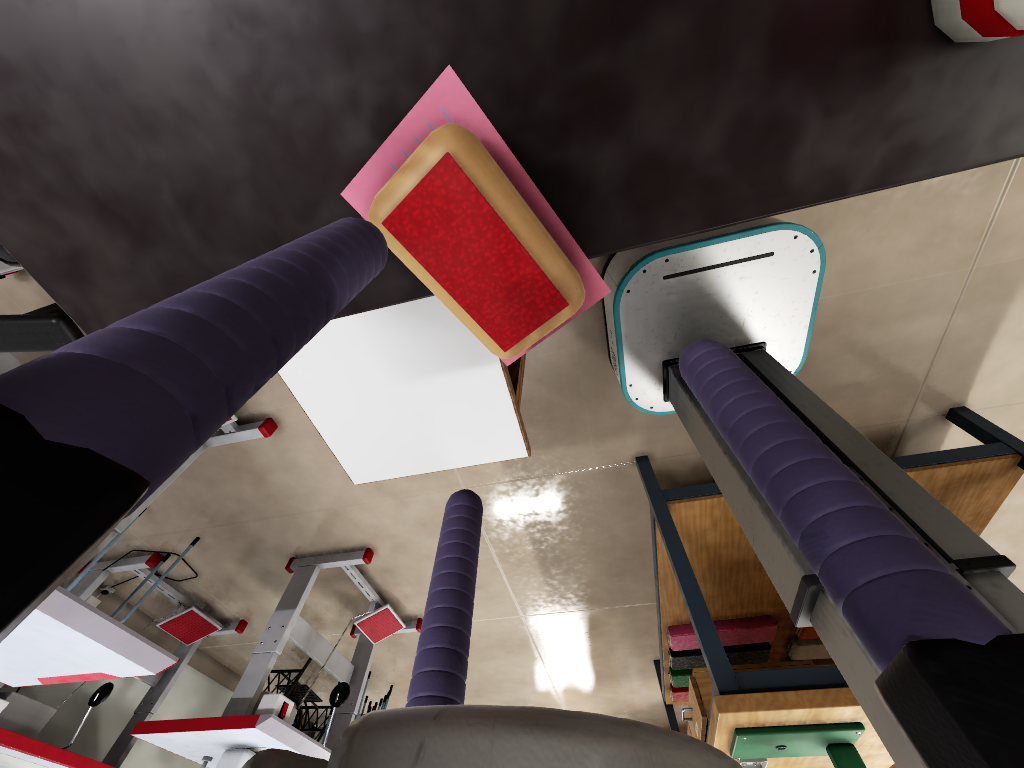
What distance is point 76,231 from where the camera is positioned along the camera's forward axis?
10.13 inches

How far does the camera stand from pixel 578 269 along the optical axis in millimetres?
202

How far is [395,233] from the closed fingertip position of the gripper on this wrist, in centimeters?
8.2

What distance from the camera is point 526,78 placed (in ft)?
0.680

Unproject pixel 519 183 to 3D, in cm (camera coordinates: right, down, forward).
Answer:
(0.4, -9.6, 18.0)

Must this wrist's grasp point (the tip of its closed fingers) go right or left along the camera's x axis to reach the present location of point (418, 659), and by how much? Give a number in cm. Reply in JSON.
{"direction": "left", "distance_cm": 2.9}

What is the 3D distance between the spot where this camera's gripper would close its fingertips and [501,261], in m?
0.058

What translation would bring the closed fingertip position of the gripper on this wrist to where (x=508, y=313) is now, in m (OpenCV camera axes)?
(-0.002, -0.032, 0.037)

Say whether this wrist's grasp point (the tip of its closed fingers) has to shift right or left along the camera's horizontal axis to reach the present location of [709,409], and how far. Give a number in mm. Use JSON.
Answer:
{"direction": "right", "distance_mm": 56}

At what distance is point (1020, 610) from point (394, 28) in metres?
0.854

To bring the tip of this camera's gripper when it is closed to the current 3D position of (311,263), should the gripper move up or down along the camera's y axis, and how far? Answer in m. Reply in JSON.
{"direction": "up", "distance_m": 0.022}

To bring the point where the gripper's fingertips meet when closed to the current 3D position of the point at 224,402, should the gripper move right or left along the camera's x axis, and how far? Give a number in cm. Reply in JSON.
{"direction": "left", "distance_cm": 3.7}

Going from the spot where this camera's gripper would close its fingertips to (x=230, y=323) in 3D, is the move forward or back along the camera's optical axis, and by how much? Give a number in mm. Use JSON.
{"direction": "back", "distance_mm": 89}

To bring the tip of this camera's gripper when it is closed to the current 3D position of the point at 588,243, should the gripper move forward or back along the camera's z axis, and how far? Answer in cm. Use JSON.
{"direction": "forward", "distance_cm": 11.4}

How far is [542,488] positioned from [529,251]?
1.633 m

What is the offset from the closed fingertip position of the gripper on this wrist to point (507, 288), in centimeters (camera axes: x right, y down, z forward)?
(-0.2, -4.3, 3.1)

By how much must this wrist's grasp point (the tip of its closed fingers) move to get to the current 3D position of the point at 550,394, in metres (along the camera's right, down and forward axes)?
(0.145, 0.041, 1.276)

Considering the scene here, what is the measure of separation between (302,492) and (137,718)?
179.2cm

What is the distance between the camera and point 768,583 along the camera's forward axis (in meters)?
1.639

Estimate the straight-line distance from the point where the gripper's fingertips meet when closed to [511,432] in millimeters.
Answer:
581
